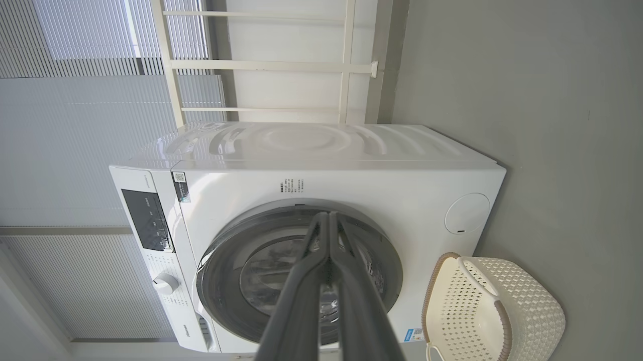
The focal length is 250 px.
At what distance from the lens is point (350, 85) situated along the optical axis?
3.997 ft

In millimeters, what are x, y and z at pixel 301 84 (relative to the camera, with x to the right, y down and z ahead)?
(-91, -460, 1185)

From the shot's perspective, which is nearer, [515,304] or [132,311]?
[515,304]

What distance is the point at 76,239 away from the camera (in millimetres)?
1478

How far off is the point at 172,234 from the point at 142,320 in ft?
6.432

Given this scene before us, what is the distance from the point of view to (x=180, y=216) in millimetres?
472

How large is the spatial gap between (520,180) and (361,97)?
0.883 m

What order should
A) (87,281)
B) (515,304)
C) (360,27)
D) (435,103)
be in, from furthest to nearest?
(87,281)
(360,27)
(435,103)
(515,304)

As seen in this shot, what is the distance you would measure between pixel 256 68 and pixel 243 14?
0.218 metres

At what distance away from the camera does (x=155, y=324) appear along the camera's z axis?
6.078ft

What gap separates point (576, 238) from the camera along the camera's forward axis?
38.5cm

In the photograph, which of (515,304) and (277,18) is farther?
(277,18)

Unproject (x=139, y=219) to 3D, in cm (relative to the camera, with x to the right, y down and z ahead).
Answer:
(-35.9, 7.9, 48.3)

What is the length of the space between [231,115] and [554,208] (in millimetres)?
1225

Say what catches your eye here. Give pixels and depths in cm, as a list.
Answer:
- white barred railing (271, 65): 112.3 cm

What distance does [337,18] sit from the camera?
41.06 inches

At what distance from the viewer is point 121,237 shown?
1.500 meters

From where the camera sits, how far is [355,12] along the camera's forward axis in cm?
112.4
